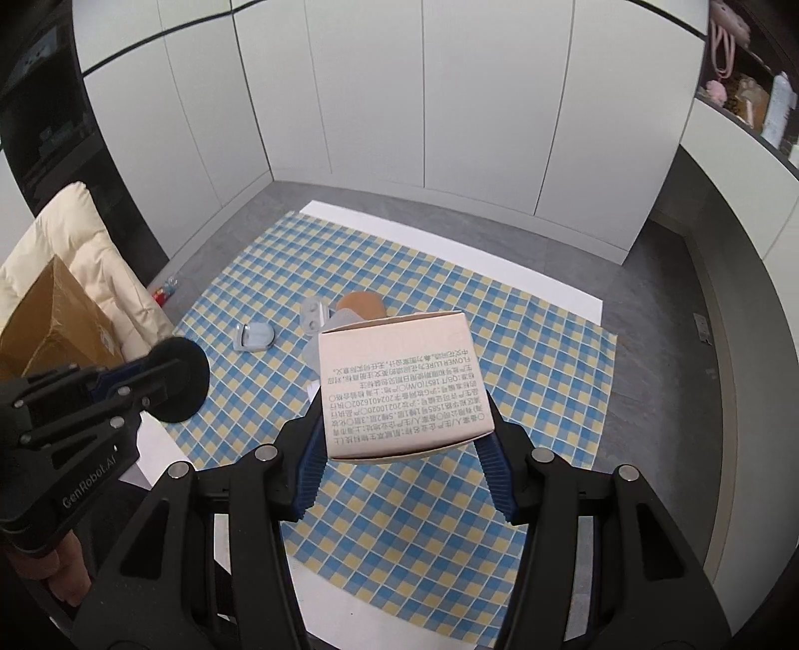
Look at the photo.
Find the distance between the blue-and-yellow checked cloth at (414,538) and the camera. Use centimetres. 23.9 cm
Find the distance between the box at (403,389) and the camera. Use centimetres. 9.1 cm
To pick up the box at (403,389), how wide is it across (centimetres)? 5.0 cm
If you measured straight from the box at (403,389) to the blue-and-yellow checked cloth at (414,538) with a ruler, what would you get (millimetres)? 241 mm
